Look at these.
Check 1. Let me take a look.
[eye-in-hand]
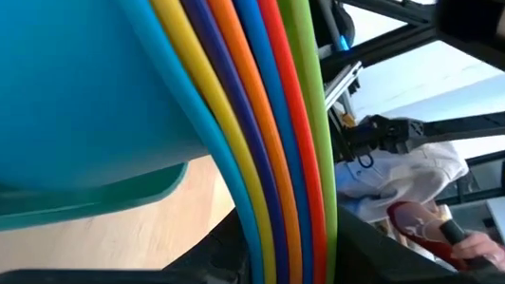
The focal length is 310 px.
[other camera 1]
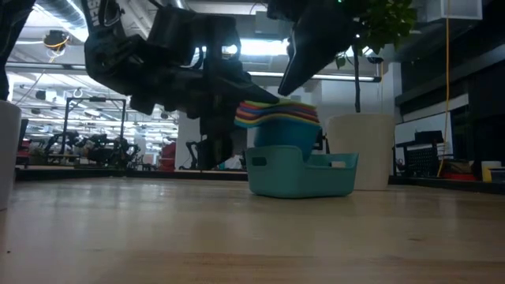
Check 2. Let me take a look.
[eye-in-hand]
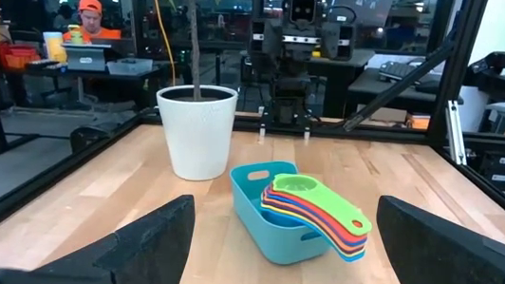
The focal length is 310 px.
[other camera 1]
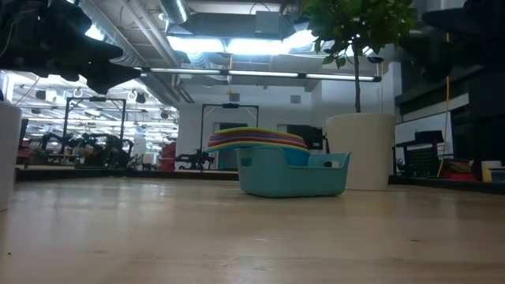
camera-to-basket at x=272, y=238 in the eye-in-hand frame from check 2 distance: 13.0 inches
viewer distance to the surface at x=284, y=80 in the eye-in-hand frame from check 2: 27.6 inches
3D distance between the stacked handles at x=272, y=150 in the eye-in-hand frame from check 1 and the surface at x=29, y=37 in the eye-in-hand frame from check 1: 2.5 inches
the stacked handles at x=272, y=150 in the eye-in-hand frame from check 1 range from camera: 3.0 inches
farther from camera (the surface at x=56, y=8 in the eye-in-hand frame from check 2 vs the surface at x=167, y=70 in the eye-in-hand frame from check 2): The surface at x=56, y=8 in the eye-in-hand frame from check 2
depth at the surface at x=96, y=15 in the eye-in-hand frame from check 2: 112.2 inches
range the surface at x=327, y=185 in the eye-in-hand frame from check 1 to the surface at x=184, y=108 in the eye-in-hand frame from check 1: 1.7 inches
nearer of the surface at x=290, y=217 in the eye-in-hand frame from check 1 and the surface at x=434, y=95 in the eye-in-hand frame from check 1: The surface at x=290, y=217 in the eye-in-hand frame from check 1
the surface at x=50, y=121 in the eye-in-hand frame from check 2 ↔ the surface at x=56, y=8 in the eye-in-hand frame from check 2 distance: 48.1 inches
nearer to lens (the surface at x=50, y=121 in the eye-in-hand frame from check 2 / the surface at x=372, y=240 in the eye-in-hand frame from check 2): The surface at x=372, y=240 in the eye-in-hand frame from check 2
